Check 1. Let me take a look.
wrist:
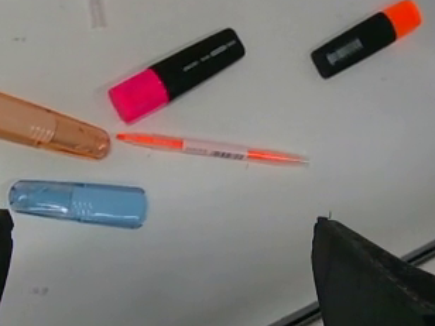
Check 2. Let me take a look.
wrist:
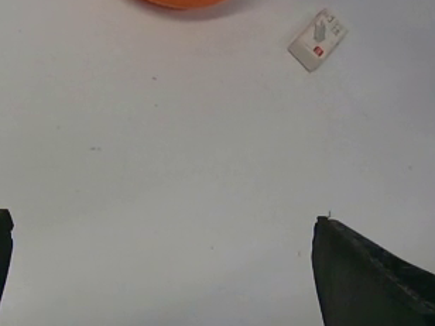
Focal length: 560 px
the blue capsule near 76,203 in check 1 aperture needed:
2.5 cm.
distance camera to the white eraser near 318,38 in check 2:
48.4 cm.
